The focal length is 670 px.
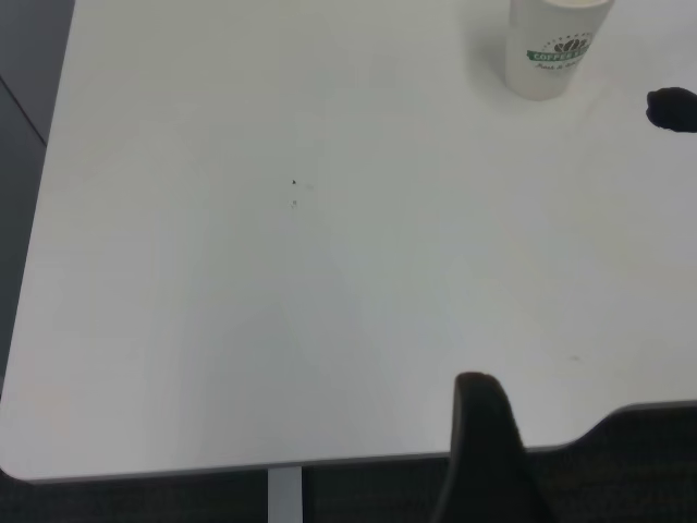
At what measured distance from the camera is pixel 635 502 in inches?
50.38

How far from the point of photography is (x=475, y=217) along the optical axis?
0.56 m

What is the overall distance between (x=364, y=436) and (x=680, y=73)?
0.44m

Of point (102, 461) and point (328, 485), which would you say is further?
point (328, 485)

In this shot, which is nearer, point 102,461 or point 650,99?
point 102,461

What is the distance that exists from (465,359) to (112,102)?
395 millimetres

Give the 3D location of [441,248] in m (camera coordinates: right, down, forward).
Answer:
(0.070, -0.017, 0.545)

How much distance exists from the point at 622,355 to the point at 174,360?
1.104 feet

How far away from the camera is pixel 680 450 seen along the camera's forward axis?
1.32 meters

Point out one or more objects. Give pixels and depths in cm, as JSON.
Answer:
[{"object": "stain", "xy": [672, 109], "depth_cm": 59.8}, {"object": "cup", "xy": [550, 49], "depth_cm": 54.5}]

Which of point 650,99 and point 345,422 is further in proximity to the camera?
point 650,99

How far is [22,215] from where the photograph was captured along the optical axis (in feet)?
3.58

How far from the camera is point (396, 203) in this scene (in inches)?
22.26

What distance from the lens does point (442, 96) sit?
613mm

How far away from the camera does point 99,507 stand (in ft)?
4.41

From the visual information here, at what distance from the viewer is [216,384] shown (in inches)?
19.71

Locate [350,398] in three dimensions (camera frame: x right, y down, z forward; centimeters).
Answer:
(-0.4, 9.5, 49.3)

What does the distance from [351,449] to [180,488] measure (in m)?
0.99
